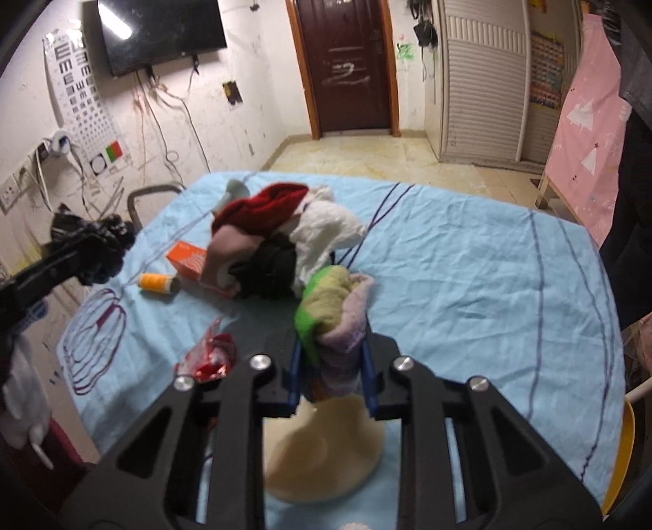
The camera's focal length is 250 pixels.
The red foil wrapper and the spot at pixel (257, 234): which is further from the camera? Answer: spot at pixel (257, 234)
Where in the image do you see an orange box, and how far from the camera (in millimetres)? Answer: (189, 260), 198 mm
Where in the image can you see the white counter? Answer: White counter not found
Find a beige dish. Give the pixel, then the depth in millimetres. Answer: (326, 453), 97 mm
